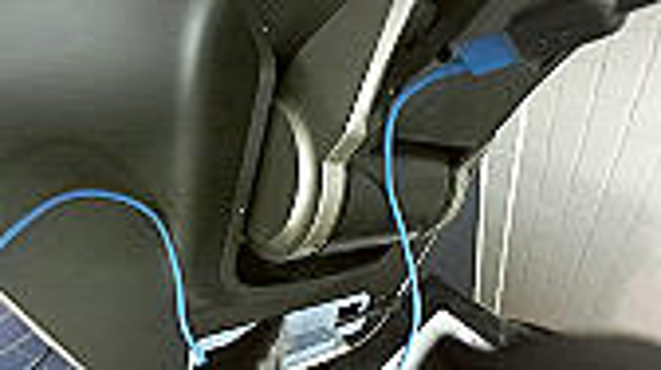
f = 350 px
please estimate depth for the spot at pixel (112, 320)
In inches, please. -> Around 10 in.
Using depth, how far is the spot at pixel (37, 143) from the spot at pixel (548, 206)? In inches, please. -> Around 48 in.
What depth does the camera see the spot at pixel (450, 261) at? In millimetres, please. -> Around 1361 mm.
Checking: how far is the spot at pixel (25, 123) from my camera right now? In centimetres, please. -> Around 19 cm.
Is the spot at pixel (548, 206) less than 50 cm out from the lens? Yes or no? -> No.
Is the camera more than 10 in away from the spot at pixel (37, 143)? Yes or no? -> No.
